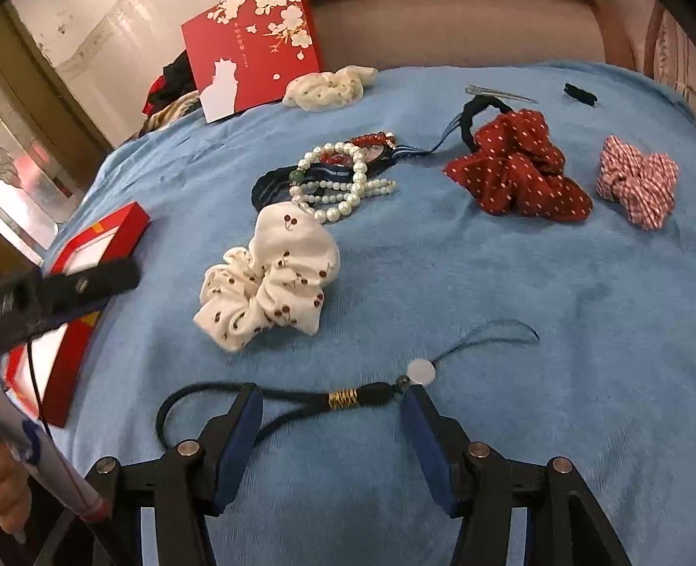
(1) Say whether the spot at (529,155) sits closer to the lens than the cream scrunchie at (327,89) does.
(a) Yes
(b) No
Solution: (a)
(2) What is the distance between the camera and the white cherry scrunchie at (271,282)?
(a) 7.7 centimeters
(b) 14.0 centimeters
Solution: (b)
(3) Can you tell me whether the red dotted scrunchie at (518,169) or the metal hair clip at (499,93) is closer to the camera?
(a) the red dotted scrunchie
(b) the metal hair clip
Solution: (a)
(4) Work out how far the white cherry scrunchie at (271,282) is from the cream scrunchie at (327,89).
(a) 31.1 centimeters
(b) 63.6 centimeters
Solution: (a)
